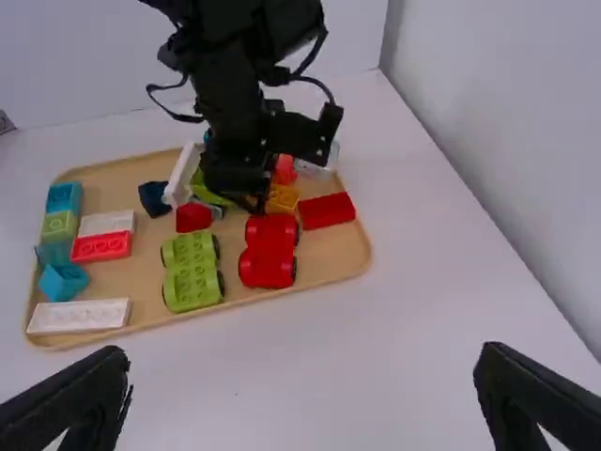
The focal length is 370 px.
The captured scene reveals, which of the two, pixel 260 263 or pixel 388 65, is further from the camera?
pixel 388 65

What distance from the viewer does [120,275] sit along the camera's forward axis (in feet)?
1.375

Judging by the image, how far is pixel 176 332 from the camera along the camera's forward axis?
0.381m

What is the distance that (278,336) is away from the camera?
0.377 metres

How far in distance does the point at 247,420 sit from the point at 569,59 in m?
0.452

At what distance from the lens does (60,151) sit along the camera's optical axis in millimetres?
557

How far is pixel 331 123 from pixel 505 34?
23.5 centimetres

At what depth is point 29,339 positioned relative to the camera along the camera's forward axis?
1.212 ft

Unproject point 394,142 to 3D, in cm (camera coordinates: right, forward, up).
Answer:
(14.1, 55.8, 13.3)

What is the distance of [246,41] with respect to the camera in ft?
0.964

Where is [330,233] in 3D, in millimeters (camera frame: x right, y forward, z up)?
(35, 451, -4)

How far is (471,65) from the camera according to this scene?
1.568 ft

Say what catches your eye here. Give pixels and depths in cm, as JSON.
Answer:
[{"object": "red car", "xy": [269, 264], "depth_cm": 39.6}, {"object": "long white block", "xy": [80, 317], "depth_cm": 37.9}, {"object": "wooden tray", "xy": [324, 255], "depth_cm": 43.3}, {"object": "green car", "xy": [192, 272], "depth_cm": 39.9}, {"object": "red block", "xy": [101, 246], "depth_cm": 43.3}, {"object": "teal block", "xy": [65, 280], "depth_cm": 38.7}]

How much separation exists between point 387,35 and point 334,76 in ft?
0.408

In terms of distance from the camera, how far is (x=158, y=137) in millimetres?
574

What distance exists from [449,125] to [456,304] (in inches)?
11.38

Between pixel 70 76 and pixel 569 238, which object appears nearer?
pixel 569 238

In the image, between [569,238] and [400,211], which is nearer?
[569,238]
